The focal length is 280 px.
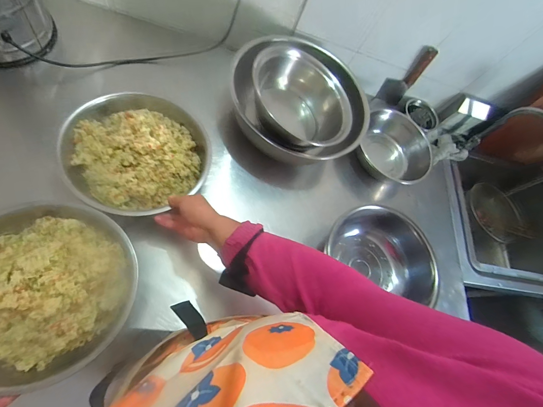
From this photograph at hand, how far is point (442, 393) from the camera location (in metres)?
0.18

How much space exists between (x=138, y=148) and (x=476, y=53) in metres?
0.92

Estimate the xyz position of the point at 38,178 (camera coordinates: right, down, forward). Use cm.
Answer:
(-66.1, -7.1, 80.7)

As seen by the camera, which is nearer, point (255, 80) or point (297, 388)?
point (297, 388)

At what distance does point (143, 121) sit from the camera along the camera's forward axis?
60.4 centimetres

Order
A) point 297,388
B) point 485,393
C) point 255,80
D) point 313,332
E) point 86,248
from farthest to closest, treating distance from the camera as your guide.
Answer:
point 255,80 → point 86,248 → point 313,332 → point 297,388 → point 485,393

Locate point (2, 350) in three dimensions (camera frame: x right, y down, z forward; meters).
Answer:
(-0.417, 0.228, 0.440)

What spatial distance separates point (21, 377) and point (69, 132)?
0.43 m

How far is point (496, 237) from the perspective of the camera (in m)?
1.17

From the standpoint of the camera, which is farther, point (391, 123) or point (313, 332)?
point (391, 123)

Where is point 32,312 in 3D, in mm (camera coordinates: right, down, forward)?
(-358, 163, 425)

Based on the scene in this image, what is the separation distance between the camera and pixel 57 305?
444 mm

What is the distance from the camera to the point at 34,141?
2.589 feet

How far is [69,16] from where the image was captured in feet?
2.50

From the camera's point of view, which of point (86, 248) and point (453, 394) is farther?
point (86, 248)

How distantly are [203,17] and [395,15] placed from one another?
54.9 centimetres

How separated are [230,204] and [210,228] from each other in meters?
0.27

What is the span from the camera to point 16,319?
435mm

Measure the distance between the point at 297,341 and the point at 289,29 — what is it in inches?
31.51

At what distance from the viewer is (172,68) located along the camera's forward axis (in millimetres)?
889

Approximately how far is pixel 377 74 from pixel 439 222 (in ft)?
1.64

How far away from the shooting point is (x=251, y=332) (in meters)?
0.28

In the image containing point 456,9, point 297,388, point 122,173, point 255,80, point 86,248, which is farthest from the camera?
point 456,9
